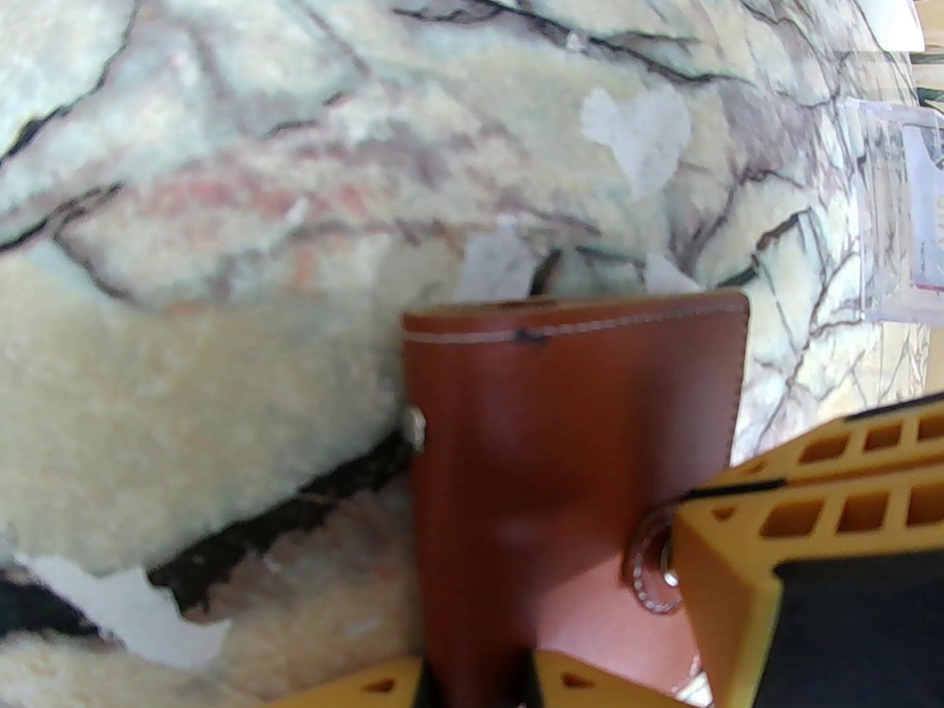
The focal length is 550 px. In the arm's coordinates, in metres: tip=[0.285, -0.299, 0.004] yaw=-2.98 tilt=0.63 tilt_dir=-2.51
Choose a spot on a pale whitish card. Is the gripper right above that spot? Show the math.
Pale whitish card: at (122, 603)
Where the gripper would land: (448, 654)
Offset right in the image ≈ -0.052 m
Offset up in the image ≈ 0.025 m
Image right, in the arm's axes = (cos(yaw), sin(yaw)) = (cos(-2.98), sin(-2.98)) = (-0.987, -0.161)
Image up, in the arm's axes = (-sin(yaw), cos(yaw)) = (0.161, -0.987)
Move = offset right × image right + offset up × image up = -0.052 × (-0.987, -0.161) + 0.025 × (0.161, -0.987) = (0.055, -0.016) m
Target = tip + move = (0.285, -0.299) + (0.055, -0.016) = (0.340, -0.315) m
Distance to move = √(0.055² + (-0.016)²) = 0.057 m
Lined up (within 0.02 m)? 0.057 ≥ 0.02, so no
